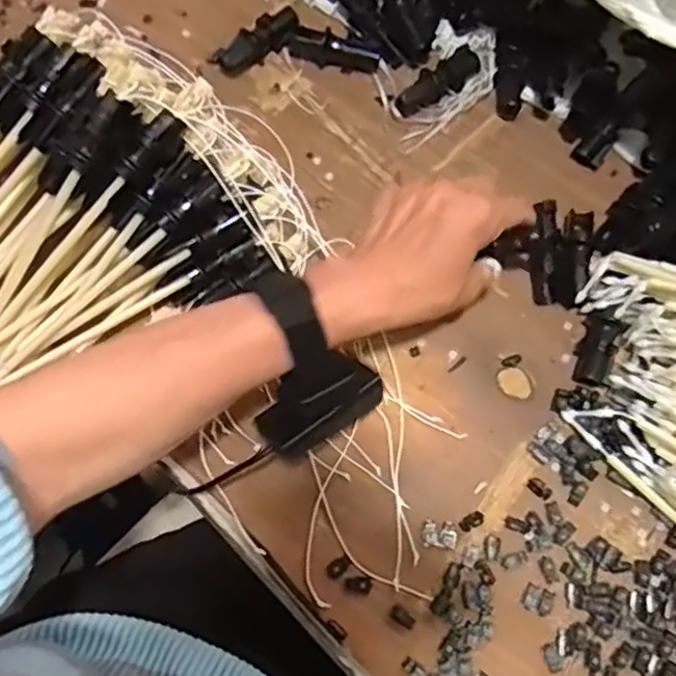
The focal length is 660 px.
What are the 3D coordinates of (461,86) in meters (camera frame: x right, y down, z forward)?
(0.090, -0.182, 0.480)

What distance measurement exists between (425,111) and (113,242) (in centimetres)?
23.6

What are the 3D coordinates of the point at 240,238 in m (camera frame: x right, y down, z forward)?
(-0.062, -0.064, 0.430)

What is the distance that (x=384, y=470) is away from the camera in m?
0.410

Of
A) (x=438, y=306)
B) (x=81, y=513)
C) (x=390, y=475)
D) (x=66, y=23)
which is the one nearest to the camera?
(x=438, y=306)

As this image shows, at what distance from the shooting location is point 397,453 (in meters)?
0.413

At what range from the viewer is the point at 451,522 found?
0.400 meters

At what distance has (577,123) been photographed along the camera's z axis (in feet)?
1.496

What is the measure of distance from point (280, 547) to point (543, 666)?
16.8cm

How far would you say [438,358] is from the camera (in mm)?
431

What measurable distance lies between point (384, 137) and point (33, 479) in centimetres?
32.2

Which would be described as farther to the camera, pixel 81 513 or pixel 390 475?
pixel 81 513

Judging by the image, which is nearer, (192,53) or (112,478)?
(112,478)

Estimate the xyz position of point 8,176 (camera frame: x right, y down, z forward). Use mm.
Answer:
(-214, -105, 444)

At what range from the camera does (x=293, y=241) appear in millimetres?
447

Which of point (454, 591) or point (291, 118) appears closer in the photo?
point (454, 591)

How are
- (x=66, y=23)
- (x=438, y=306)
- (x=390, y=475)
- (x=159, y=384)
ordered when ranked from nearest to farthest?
(x=159, y=384)
(x=438, y=306)
(x=390, y=475)
(x=66, y=23)

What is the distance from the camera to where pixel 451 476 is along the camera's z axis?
40.9 cm

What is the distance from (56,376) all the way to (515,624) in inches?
11.34

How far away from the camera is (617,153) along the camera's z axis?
0.466m

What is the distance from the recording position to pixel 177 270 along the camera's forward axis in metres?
0.430

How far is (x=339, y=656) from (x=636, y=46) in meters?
0.449

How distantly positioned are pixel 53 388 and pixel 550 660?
309 millimetres
